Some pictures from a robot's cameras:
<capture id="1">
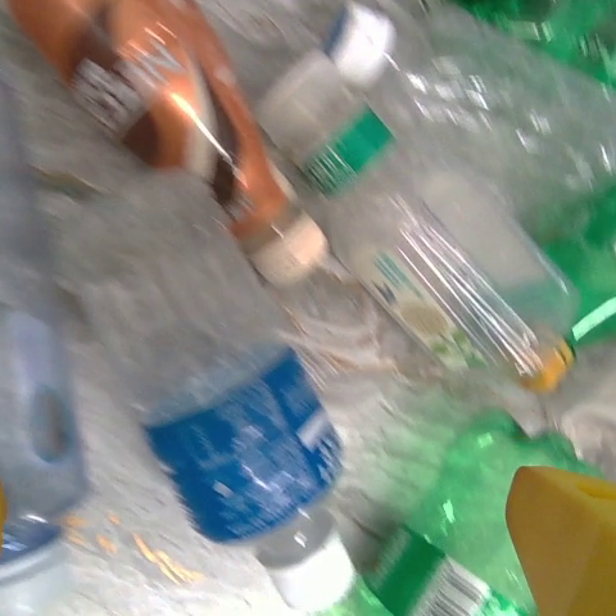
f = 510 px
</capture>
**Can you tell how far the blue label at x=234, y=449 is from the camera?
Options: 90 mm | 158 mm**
158 mm

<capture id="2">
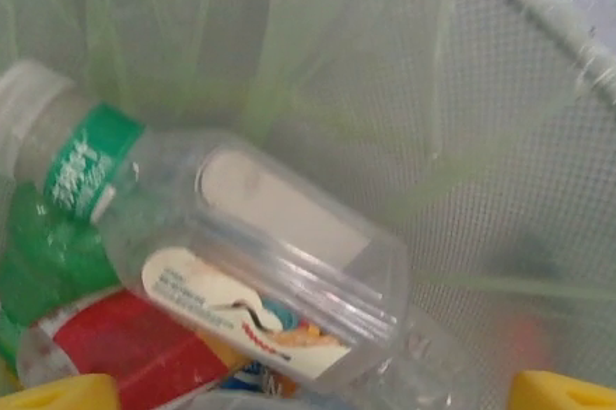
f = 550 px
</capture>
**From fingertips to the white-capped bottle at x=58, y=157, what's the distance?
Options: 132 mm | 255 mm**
132 mm

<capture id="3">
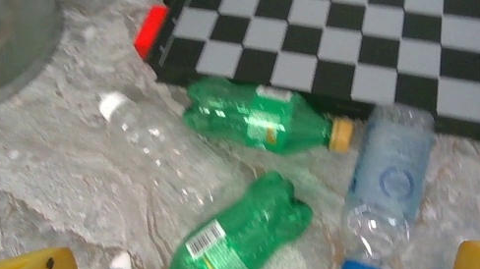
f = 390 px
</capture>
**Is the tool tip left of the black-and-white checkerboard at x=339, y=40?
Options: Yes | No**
Yes

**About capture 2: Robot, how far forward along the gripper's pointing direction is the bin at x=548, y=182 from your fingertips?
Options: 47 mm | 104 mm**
104 mm

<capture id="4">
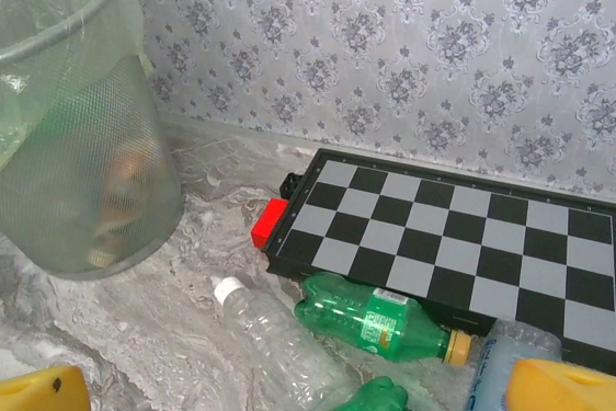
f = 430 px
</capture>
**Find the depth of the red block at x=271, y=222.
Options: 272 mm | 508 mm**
508 mm

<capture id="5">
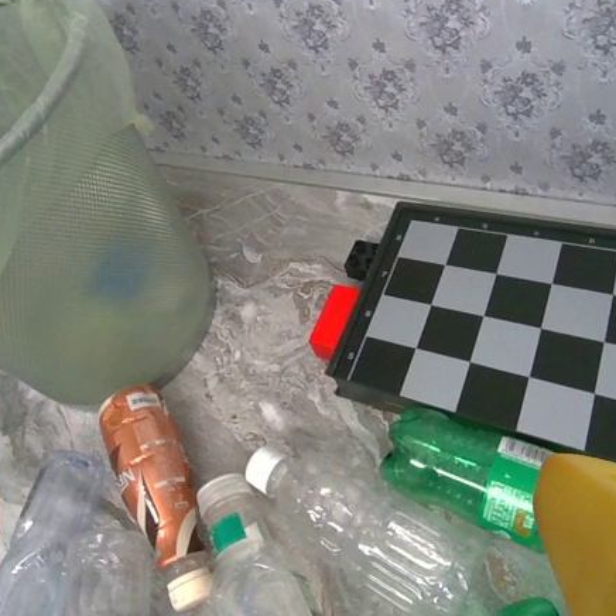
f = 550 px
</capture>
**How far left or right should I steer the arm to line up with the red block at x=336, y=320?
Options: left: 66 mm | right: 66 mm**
right: 66 mm

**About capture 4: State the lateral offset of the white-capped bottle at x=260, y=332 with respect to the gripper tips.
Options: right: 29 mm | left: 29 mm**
left: 29 mm

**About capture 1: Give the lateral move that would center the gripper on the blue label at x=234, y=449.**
Left: 6 mm.

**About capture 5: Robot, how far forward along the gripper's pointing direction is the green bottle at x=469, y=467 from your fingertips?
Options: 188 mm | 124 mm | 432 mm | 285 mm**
188 mm

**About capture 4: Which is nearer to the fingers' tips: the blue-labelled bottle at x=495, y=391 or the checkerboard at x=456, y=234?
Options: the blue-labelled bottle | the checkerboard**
the blue-labelled bottle

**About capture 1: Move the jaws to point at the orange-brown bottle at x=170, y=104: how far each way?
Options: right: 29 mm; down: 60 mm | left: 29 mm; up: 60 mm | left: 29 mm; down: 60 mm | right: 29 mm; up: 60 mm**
left: 29 mm; up: 60 mm

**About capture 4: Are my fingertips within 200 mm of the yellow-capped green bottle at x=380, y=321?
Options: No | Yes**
No

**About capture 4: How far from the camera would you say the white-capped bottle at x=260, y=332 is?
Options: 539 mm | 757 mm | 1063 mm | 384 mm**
384 mm

